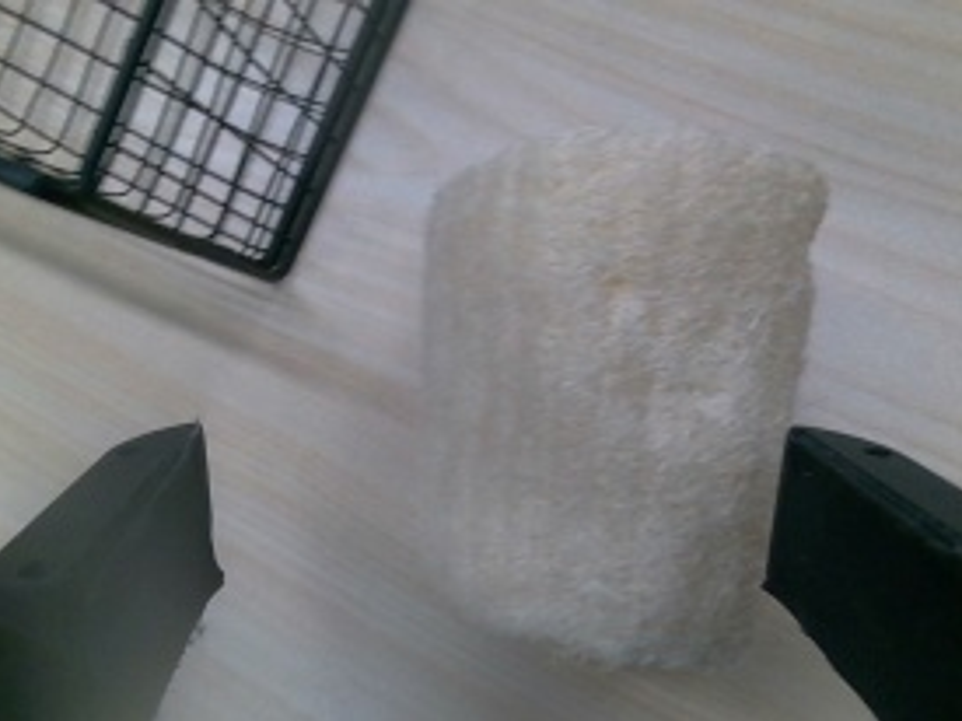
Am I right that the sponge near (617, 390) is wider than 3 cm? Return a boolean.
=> true
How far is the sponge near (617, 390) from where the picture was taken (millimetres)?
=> About 109 mm.
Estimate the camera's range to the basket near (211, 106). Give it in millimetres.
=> It's about 187 mm away.
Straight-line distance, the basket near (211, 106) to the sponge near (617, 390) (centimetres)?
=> Around 13.3 cm, point to point.
